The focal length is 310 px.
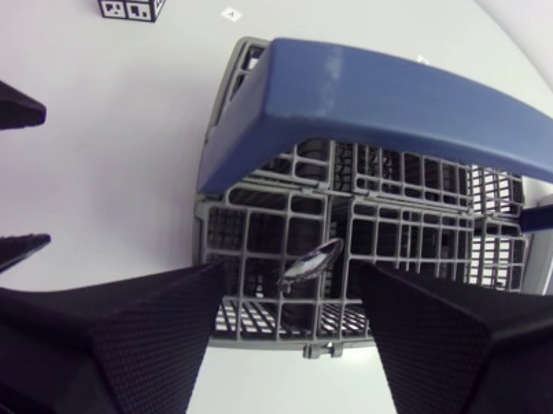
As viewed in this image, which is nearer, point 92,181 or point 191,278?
point 191,278

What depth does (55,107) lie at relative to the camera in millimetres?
219

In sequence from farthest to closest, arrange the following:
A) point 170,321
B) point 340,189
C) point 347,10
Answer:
point 347,10, point 340,189, point 170,321

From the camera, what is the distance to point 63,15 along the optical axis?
0.733 feet

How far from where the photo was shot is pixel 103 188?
8.89 inches

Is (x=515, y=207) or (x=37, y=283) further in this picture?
(x=37, y=283)

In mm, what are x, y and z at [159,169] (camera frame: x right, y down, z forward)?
(-95, -29, 239)

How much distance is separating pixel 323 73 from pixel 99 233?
0.768ft

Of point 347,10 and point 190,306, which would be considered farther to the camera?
point 347,10

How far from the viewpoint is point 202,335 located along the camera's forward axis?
9.8 cm

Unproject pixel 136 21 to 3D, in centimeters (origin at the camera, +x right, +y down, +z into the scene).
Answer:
(-14.1, -17.8, 24.4)

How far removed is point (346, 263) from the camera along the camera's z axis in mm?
142

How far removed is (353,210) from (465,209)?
0.263 ft

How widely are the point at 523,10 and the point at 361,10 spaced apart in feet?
1.21

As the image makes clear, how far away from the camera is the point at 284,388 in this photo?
24.4 cm

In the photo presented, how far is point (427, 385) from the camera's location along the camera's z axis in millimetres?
62

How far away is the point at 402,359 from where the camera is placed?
3.03 inches

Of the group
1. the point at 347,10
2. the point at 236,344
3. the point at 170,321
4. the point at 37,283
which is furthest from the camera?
the point at 347,10

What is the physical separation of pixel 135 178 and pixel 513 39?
67.8 centimetres

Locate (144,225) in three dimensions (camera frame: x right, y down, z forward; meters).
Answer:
(-0.104, 0.016, 0.232)

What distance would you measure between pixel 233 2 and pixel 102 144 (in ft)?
0.64

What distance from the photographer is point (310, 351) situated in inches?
5.22

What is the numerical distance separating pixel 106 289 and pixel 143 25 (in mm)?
279
